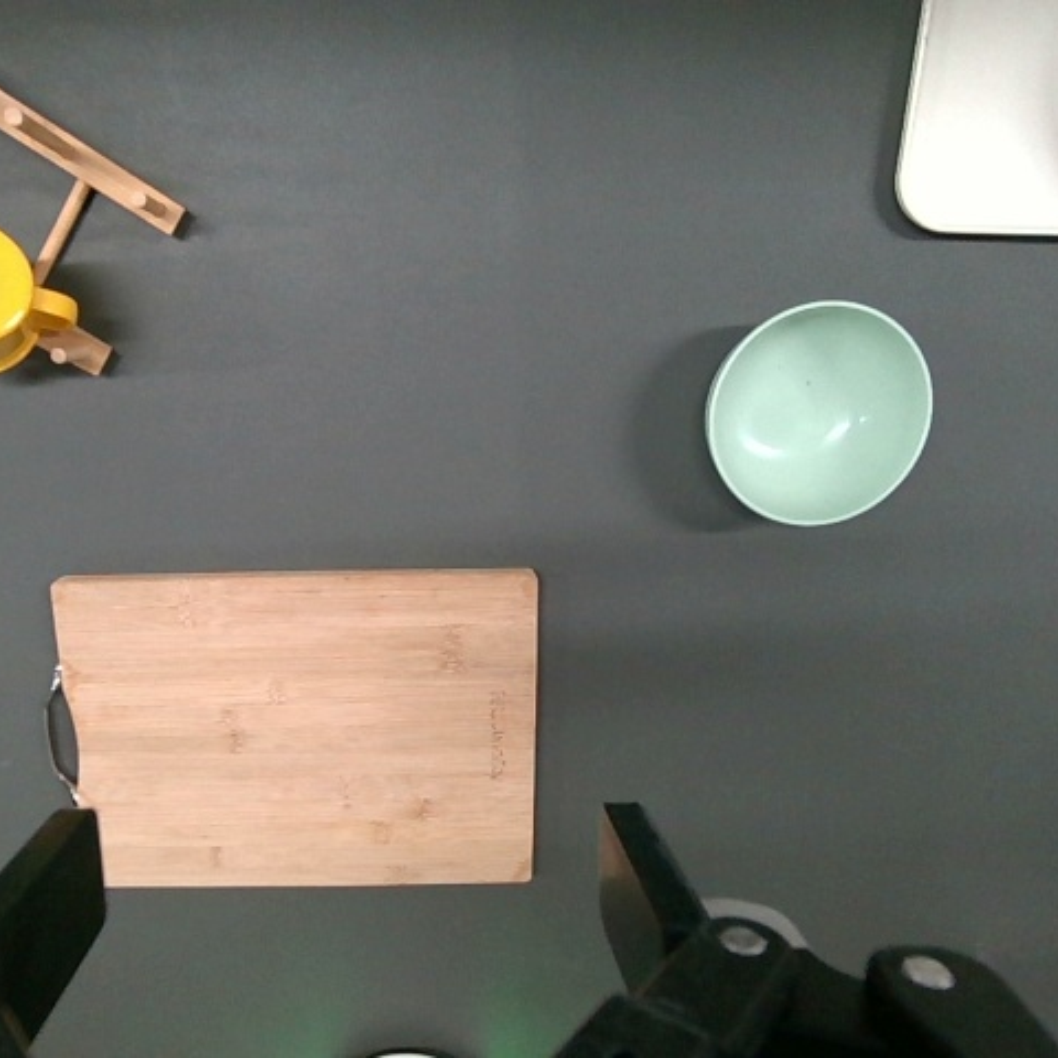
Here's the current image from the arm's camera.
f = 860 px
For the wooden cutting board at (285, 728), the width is thirteen inches.
